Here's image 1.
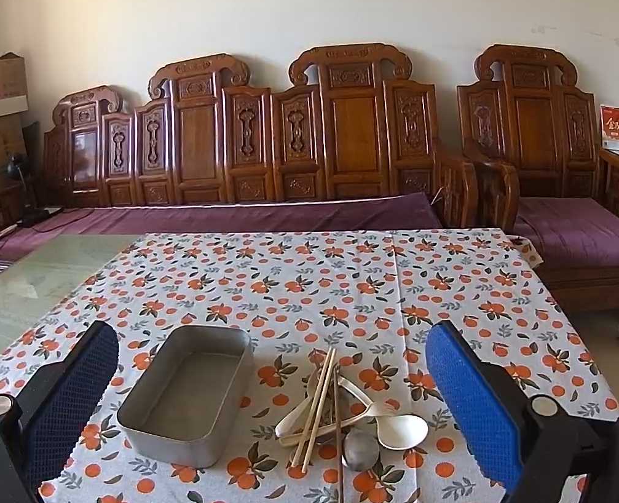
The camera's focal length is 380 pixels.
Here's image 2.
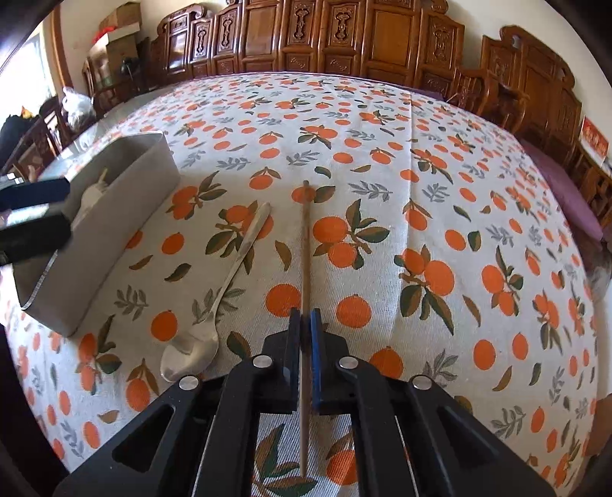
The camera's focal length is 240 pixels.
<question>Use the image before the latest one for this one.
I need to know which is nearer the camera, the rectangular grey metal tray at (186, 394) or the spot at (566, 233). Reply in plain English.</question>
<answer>That would be the rectangular grey metal tray at (186, 394).</answer>
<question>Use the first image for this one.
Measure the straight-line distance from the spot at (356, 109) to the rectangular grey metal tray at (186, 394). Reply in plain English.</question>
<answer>roughly 1.33 m</answer>
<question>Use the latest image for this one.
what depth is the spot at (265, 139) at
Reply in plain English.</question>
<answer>Roughly 0.25 m.</answer>
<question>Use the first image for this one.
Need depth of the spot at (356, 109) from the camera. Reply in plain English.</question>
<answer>Roughly 1.48 m from the viewpoint.</answer>
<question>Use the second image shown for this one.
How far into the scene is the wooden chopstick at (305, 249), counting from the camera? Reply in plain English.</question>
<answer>It's 0.16 m away.</answer>
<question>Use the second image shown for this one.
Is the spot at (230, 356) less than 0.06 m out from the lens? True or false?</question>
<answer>False</answer>
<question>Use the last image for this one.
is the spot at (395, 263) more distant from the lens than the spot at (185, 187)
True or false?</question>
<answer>False</answer>
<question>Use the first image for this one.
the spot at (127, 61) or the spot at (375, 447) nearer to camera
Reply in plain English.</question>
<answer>Pretty sure it's the spot at (375, 447).</answer>
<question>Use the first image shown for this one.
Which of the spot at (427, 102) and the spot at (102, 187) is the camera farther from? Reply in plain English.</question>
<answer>That's the spot at (102, 187).</answer>
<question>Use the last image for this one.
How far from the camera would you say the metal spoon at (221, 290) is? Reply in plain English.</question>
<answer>That's 0.14 m.</answer>
